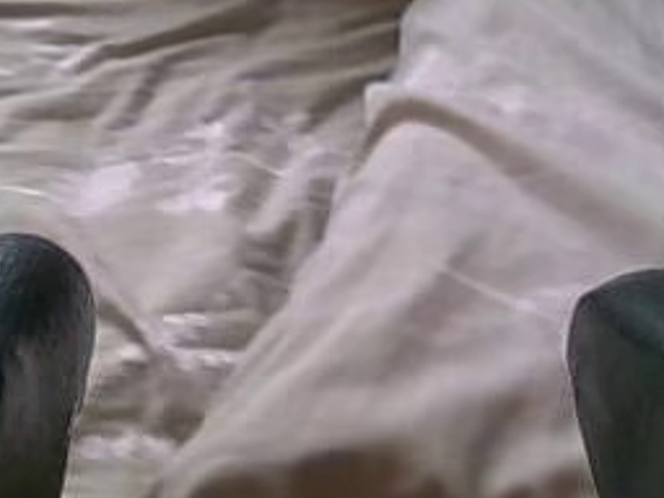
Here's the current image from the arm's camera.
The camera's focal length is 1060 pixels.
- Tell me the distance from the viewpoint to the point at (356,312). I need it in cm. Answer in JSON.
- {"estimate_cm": 43.5}
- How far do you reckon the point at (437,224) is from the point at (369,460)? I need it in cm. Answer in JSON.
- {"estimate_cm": 13.5}
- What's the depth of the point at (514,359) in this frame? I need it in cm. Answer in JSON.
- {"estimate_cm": 40.9}
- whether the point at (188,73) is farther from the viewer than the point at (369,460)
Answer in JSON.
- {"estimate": true}
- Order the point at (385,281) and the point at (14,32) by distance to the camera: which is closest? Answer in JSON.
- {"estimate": "point at (385,281)"}
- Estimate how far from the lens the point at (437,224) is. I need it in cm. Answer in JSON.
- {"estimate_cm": 47.6}
